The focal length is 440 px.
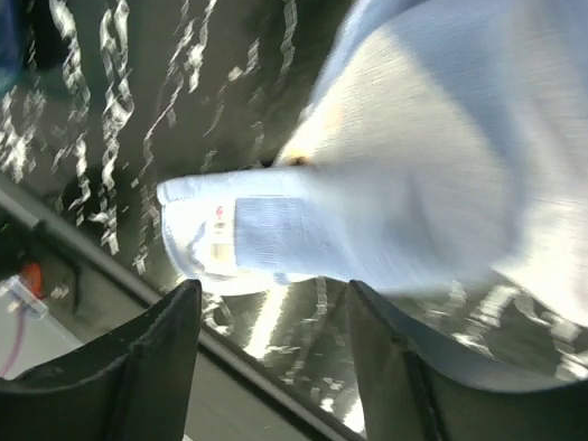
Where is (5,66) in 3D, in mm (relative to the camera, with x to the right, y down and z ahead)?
(-226, -120, 335)

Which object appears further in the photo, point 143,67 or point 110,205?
point 110,205

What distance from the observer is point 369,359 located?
118mm

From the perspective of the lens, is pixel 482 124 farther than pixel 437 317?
No

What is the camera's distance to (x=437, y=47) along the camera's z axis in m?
0.168

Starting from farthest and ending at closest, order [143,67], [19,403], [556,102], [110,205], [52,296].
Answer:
[52,296] > [110,205] > [143,67] > [556,102] > [19,403]

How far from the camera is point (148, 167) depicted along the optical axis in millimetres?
328

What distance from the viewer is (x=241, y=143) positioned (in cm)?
27.7

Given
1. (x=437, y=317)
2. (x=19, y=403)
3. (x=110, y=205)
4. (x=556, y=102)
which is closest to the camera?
(x=19, y=403)

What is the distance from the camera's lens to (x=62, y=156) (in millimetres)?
378

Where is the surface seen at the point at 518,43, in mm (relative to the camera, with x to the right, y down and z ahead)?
(78, -62, 157)

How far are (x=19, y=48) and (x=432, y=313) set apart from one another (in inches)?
14.33

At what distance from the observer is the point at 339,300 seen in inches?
11.09

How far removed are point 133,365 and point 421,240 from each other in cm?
14.6

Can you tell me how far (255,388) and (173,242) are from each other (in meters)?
0.140

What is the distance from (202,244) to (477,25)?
0.211 meters

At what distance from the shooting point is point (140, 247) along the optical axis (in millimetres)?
368

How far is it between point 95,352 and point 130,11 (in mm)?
267

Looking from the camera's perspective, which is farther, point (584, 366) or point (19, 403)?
point (584, 366)

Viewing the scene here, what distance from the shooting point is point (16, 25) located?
33.2 centimetres

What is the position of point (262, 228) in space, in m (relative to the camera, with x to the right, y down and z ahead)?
(-0.019, 0.005, 0.265)

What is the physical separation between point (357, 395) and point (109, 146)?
10.46 inches

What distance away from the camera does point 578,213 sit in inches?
7.26
